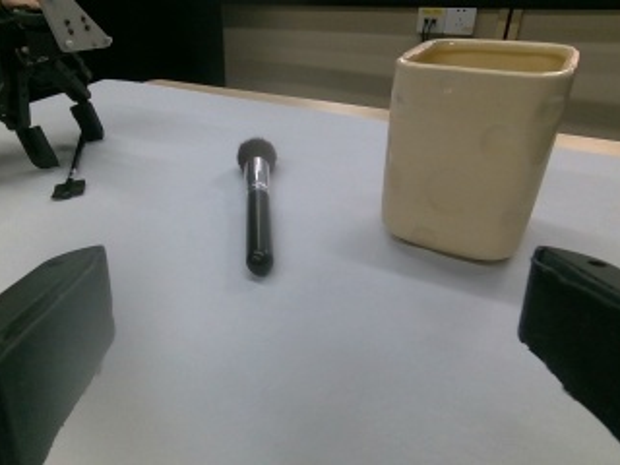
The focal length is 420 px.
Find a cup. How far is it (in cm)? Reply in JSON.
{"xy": [481, 92], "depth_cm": 19.5}
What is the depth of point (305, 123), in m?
0.466
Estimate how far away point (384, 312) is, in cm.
21.7
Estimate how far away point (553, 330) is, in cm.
8.0
